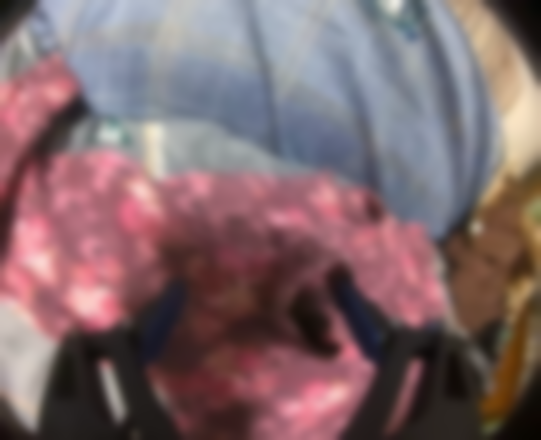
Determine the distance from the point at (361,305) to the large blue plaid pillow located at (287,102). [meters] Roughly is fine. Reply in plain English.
It comes to 0.23 m.
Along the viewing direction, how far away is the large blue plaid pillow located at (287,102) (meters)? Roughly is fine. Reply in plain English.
I'd estimate 0.22 m.
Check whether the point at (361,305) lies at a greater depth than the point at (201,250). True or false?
false
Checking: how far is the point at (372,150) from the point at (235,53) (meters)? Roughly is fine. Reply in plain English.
~0.23 m
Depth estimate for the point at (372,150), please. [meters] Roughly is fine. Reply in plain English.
0.27 m, roughly.
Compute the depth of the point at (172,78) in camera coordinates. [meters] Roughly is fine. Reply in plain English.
Estimated at 0.17 m.
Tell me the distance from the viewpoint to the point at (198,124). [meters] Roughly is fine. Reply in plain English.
Around 0.20 m.
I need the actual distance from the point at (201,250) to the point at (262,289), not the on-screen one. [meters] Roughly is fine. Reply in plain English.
Approximately 0.06 m.
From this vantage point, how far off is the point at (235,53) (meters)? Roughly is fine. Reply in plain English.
0.16 m or so.
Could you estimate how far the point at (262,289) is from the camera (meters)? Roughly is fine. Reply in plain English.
It's about 0.16 m away.
